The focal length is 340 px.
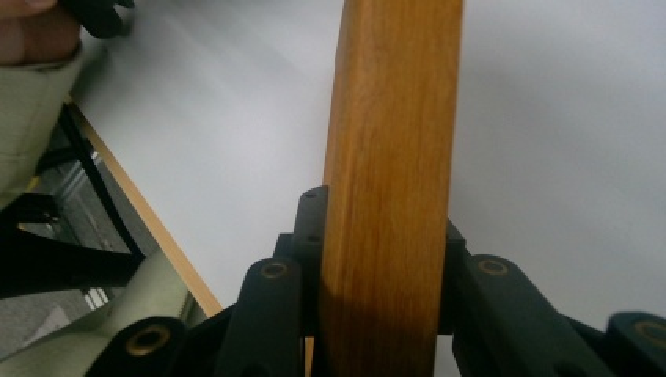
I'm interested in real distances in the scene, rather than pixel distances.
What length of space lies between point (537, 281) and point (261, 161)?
155 millimetres

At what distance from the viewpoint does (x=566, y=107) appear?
15.4 centimetres

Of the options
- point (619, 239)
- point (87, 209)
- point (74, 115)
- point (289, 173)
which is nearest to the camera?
point (619, 239)

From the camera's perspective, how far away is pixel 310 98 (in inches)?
7.81

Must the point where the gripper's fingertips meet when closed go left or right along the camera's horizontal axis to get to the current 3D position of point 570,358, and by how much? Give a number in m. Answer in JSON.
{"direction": "right", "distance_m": 0.026}

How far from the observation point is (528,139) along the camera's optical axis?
6.23 inches

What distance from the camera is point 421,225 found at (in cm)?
6.9

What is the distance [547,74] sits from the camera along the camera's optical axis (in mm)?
158

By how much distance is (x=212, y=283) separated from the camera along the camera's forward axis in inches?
8.14

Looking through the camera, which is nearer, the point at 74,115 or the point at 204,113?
the point at 204,113

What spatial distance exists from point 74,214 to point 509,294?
1.438m

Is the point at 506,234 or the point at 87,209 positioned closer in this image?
the point at 506,234

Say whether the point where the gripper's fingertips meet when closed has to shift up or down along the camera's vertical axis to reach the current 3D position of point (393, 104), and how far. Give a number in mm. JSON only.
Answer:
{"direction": "up", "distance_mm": 24}

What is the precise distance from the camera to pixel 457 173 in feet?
0.548

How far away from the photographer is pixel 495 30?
16.8cm

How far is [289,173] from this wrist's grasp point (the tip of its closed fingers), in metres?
0.092

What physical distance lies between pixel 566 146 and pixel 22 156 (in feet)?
1.133

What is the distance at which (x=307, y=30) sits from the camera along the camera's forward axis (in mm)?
204

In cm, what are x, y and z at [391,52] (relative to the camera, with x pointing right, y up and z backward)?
(1.2, 2.8, -7.1)

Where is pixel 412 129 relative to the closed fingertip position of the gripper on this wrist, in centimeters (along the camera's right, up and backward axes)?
(0.7, 1.9, 4.3)

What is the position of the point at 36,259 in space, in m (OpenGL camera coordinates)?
(-0.325, -0.079, -0.372)

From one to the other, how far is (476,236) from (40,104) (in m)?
0.287

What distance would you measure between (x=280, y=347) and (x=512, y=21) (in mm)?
183

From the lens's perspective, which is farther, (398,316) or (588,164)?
(588,164)

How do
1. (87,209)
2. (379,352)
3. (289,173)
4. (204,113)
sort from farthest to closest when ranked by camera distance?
1. (87,209)
2. (204,113)
3. (289,173)
4. (379,352)

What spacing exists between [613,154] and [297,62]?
165 millimetres

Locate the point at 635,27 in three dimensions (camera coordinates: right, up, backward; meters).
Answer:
(0.133, 0.070, -0.149)
